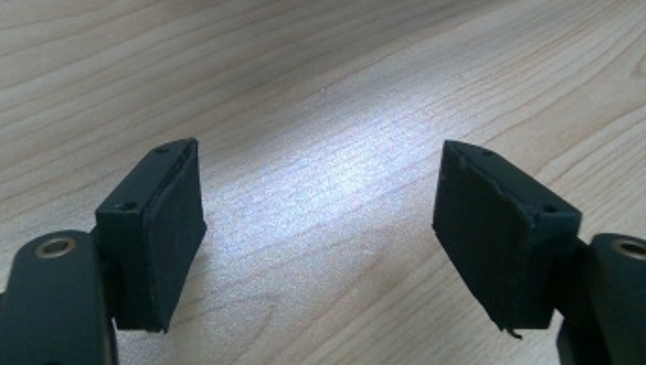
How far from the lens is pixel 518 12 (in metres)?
0.186

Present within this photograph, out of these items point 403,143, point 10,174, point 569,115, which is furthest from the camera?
point 569,115

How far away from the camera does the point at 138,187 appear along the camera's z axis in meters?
0.074

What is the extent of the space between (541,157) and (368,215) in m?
0.070

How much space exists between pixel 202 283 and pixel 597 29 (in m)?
0.201

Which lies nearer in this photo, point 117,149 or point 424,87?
point 117,149

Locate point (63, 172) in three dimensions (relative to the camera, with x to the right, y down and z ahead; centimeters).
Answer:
(-7.5, -0.3, 11.2)

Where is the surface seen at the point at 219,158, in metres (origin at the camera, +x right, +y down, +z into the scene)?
(-0.032, -0.007, 0.124)

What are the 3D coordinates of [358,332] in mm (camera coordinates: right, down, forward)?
(9, 39, 109)

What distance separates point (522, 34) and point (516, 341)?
12.8 centimetres

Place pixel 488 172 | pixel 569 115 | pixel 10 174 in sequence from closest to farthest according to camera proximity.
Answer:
pixel 488 172 → pixel 10 174 → pixel 569 115

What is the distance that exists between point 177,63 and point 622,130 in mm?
168

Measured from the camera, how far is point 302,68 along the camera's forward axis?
147mm

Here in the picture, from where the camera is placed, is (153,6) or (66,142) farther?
(153,6)

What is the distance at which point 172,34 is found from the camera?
0.143m

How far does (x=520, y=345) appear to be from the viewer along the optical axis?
0.381ft

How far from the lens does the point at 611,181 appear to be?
15.0cm

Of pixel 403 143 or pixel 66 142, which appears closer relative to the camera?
pixel 66 142

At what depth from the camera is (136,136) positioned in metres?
0.122

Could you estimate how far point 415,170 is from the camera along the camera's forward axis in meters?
0.136

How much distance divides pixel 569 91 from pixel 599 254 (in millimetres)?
123

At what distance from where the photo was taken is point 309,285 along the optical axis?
11.2cm

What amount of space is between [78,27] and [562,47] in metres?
0.193
